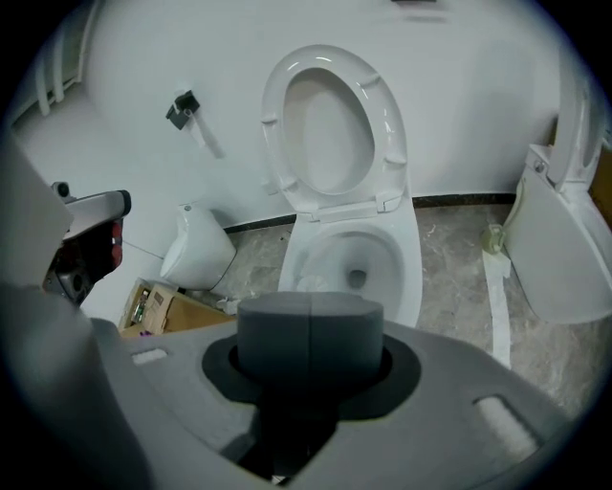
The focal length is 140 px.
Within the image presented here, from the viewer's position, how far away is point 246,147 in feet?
2.321

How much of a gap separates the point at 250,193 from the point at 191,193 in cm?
67.6

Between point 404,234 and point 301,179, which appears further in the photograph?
point 301,179

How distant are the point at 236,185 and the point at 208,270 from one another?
2.376 ft

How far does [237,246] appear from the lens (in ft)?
4.439

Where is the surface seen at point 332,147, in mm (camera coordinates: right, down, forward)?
(63, -262, 357)

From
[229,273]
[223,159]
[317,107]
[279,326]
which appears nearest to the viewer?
[279,326]

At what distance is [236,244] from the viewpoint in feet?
4.525

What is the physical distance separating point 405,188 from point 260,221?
46.37 inches

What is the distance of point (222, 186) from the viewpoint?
98.2 cm

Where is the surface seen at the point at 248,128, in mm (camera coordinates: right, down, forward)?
(-324, -597, 610)

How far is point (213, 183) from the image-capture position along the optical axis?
0.968m

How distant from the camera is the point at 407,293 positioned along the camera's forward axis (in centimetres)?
24.9

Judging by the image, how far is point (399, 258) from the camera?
1.010ft

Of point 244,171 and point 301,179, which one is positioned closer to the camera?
point 301,179

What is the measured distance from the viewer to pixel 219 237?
1.092 m

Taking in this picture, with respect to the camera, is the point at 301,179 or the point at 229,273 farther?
the point at 229,273

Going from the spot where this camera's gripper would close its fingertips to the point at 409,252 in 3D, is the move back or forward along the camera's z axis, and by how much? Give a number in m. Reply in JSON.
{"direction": "forward", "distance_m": 0.187}

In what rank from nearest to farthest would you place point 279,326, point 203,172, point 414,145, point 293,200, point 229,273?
point 279,326 → point 293,200 → point 414,145 → point 203,172 → point 229,273

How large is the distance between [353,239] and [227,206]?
1.169m

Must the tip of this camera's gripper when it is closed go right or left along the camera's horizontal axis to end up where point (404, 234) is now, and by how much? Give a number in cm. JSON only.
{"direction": "right", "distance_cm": 24.5}

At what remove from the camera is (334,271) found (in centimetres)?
54.3

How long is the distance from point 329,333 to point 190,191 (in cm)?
160.4

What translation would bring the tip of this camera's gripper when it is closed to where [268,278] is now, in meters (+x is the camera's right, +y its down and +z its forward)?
(-0.279, 0.202, 0.848)

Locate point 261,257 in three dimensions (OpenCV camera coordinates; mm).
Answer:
(-384, 127, 1111)

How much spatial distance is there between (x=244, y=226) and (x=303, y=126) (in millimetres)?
1251

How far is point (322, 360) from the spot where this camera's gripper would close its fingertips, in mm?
63
